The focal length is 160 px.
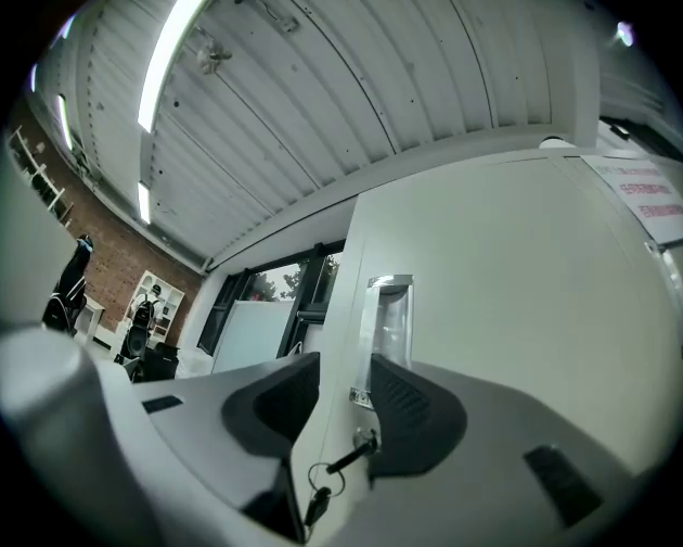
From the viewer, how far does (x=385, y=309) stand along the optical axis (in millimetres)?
133

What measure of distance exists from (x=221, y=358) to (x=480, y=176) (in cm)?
276.9

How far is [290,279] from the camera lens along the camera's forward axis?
1747 millimetres

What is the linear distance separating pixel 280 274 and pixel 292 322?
2.988ft

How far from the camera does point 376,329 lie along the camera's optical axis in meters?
0.127

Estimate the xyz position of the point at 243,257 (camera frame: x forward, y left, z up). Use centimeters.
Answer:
(240.3, 156.4, 25.2)

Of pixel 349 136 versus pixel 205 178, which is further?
pixel 205 178

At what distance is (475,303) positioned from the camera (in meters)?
0.094

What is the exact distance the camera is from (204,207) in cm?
189.2

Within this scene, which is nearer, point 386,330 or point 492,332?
point 492,332

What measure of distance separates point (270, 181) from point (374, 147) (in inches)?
40.75

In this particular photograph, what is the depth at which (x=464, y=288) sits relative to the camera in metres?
0.104

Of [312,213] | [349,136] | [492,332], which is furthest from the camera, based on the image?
[312,213]

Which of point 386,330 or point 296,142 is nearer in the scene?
point 386,330

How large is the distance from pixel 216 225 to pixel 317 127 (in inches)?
87.55

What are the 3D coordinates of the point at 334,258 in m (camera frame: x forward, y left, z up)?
(1.537, 0.066, 0.138)

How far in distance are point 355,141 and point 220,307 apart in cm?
312.8

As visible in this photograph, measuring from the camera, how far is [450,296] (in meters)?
0.107

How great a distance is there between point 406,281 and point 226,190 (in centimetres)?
224.5

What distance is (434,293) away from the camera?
11.6 cm

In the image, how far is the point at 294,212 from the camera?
1550 millimetres

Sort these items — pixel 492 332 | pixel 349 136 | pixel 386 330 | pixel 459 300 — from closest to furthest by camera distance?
pixel 492 332, pixel 459 300, pixel 386 330, pixel 349 136

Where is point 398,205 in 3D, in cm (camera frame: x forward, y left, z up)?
(19.5, -7.2, 8.7)
